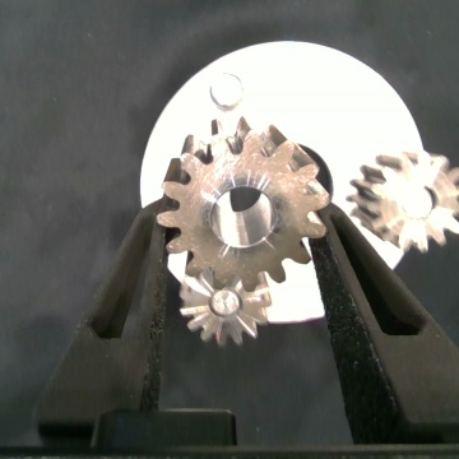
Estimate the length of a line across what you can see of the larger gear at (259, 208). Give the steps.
Physical span ≈ 4.1 cm
Opposite edges: (163, 183), (323, 225)
Span in pixels = √((323 - 163)² + (225 - 183)²) = 165 px
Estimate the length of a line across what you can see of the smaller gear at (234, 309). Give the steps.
Physical span ≈ 3.7 cm
Opposite edges: (184, 304), (264, 312)
Span in pixels = √((264 - 184)² + (312 - 304)²) = 80 px
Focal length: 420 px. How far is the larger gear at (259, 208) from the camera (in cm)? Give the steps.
Depth = focal length × physical span / span in pixels = 420 × 4.1 / 165 = 10.4 cm
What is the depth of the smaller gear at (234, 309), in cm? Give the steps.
Depth = focal length × physical span / span in pixels = 420 × 3.7 / 80 = 19.4 cm
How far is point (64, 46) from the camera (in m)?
0.20
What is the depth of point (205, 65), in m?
0.20
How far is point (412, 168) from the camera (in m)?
0.17
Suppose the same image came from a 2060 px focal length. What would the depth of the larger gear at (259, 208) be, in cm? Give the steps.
Depth = focal length × physical span / span in pixels = 2060 × 4.1 / 165 = 51.2 cm
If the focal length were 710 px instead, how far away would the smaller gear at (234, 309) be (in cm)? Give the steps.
Depth = focal length × physical span / span in pixels = 710 × 3.7 / 80 = 32.8 cm
